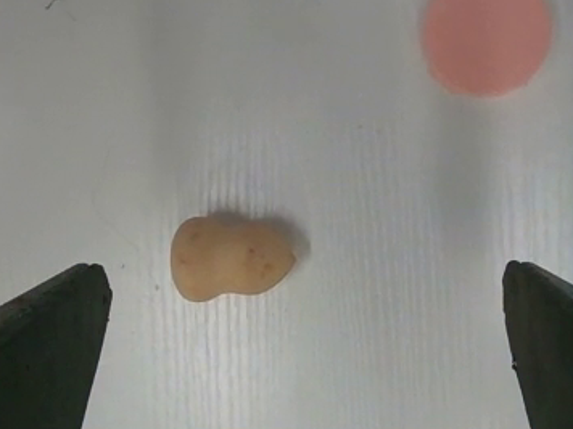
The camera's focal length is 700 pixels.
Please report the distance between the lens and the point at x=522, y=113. Maybe 30.6 cm.
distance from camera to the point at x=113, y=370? Depth: 35.9 cm.
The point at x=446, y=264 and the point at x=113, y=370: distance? Roughly 17.6 cm.
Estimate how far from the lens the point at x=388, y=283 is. About 32.6 cm.
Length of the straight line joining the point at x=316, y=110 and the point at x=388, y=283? Estimated: 8.8 cm.
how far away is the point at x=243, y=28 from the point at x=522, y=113 I'd say 13.4 cm.
